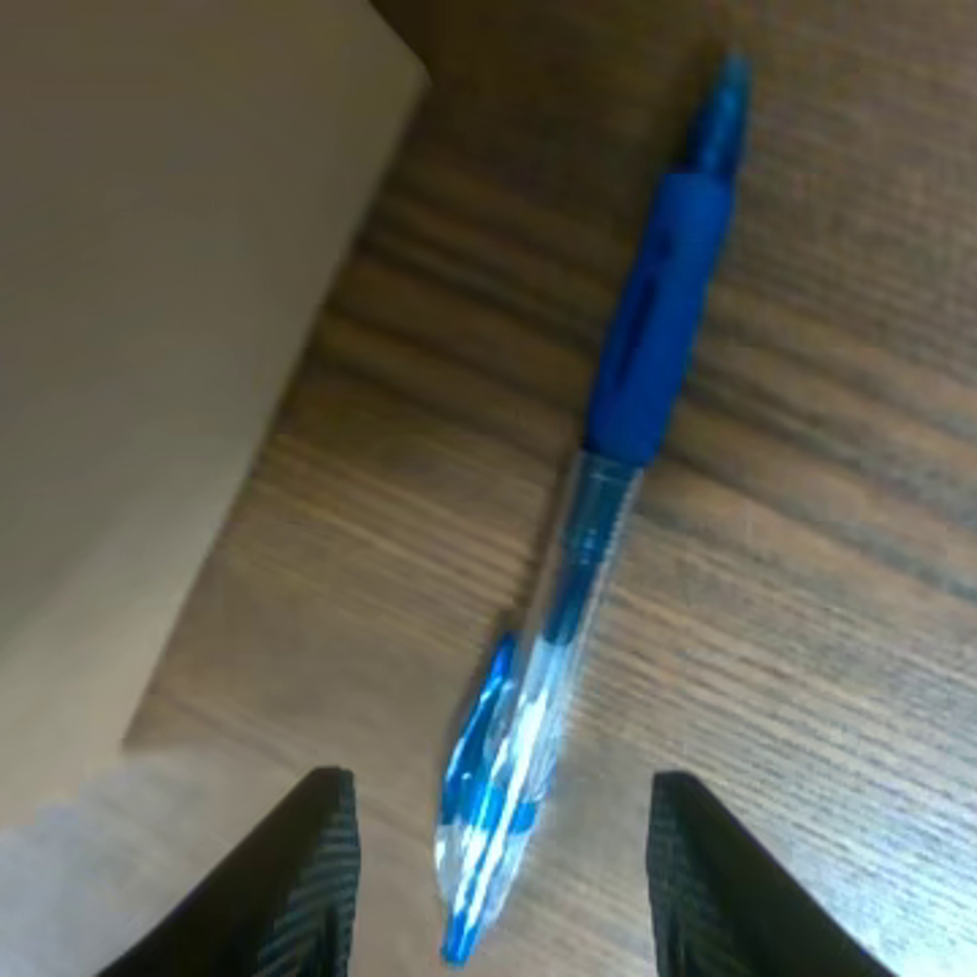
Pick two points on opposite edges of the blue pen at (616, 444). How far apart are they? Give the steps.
Actual size: about 13.7 cm
Edge pixels: (448, 916), (748, 75)
Size in pixels = sqrt((748 - 448)^2 + (916 - 75)^2) = 893 px
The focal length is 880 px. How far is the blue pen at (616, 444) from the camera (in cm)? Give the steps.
Distance = focal length * actual size / size in pixels = 880 * 13.7 / 893 = 13.5 cm
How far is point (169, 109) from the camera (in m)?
0.089
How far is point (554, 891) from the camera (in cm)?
14.7
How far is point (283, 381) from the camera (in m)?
0.145
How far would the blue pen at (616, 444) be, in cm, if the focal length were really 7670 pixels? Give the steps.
Distance = focal length * actual size / size in pixels = 7670 * 13.7 / 893 = 117.7 cm
